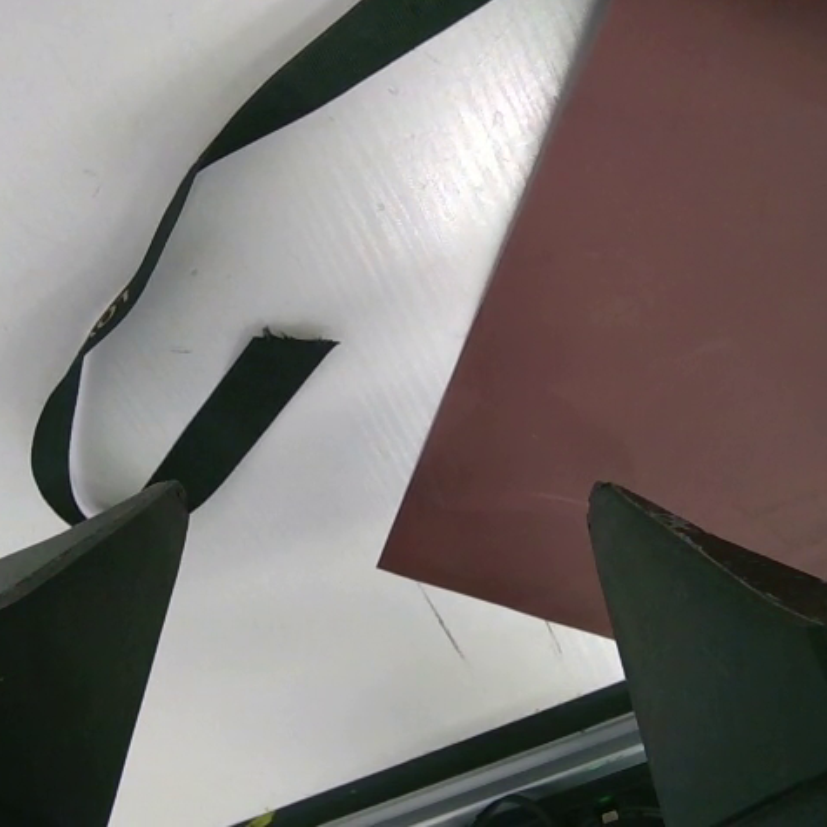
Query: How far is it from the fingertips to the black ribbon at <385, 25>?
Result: 6.0 in
